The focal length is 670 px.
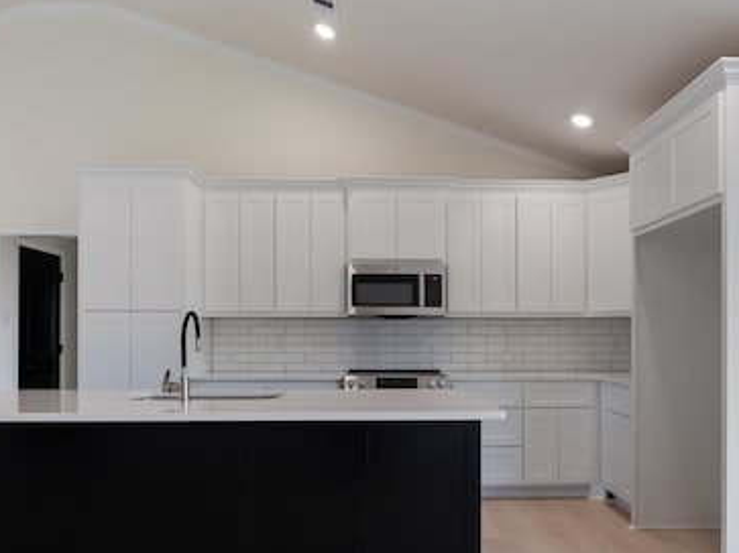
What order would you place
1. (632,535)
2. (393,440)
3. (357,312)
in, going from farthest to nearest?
(357,312) → (632,535) → (393,440)

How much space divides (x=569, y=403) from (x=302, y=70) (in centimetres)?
342

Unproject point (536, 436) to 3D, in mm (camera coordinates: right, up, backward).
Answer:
(1241, -1187, -4810)

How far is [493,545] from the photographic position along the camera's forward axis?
3.70 meters

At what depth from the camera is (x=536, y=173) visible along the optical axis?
5.60 m

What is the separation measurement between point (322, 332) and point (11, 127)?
301 centimetres

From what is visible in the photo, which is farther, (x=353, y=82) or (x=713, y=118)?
(x=353, y=82)

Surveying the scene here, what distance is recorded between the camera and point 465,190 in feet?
17.0

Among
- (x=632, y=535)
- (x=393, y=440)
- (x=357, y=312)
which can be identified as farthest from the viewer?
(x=357, y=312)

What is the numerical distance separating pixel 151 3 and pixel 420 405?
163 inches

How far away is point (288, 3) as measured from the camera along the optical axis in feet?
14.8

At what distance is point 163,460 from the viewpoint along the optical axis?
2755 mm

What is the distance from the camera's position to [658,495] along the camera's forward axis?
401cm

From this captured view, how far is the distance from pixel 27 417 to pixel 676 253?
365 cm

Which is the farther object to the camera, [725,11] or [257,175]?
[257,175]

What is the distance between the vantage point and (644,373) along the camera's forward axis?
4061 mm

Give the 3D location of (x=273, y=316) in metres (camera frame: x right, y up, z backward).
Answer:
(-0.73, -0.32, -5.22)

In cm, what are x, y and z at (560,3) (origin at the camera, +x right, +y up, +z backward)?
(97, 136, -342)

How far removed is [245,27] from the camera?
204 inches

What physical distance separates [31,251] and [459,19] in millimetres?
4388

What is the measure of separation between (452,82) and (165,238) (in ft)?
7.55

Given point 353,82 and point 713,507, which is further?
point 353,82

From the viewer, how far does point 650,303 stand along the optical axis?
13.4 ft
